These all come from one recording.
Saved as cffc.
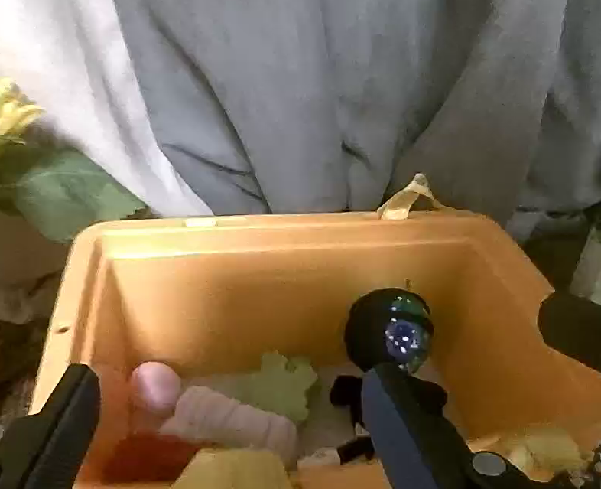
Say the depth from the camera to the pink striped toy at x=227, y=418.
10.6 inches.

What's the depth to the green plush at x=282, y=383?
12.3 inches.

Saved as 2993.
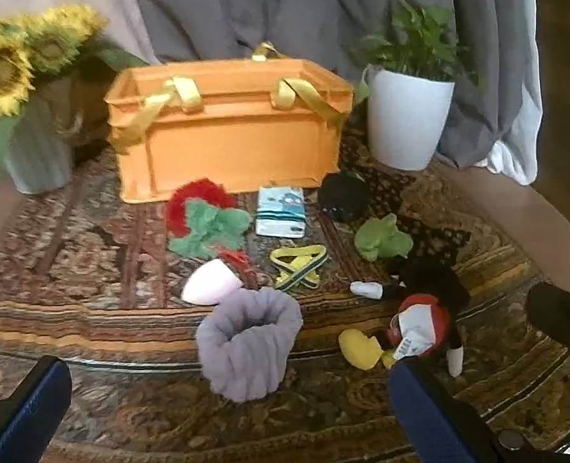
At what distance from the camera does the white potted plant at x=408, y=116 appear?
21.2 inches.

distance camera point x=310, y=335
12.5 inches.

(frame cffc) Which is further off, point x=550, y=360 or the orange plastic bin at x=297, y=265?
The orange plastic bin at x=297, y=265.

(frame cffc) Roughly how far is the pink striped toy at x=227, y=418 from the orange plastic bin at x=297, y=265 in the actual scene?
4.3 inches.

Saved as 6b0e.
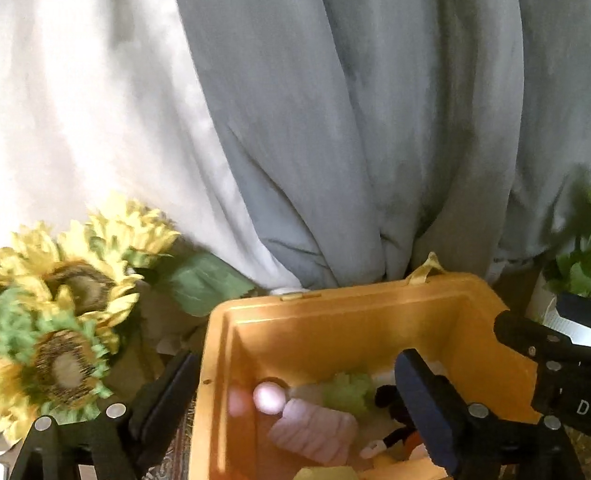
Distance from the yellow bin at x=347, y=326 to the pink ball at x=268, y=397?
4.5 inches.

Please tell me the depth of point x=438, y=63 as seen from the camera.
9.1 inches.

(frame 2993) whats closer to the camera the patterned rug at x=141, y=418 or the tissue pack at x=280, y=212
The patterned rug.

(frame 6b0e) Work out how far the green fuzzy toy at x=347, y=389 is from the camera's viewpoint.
10.7 inches.

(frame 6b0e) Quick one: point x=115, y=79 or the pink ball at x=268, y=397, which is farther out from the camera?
The pink ball at x=268, y=397.

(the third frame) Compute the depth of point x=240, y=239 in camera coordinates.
13.7 inches.

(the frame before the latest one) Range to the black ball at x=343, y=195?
17.0 inches.

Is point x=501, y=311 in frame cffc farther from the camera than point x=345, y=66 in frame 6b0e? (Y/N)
Y.

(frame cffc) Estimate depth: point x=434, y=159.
13.1 inches.

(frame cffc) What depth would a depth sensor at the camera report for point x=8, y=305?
14.7 inches.

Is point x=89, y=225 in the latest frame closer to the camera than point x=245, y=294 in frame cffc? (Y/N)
Y.

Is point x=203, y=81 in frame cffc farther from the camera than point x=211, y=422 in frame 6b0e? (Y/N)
Y.

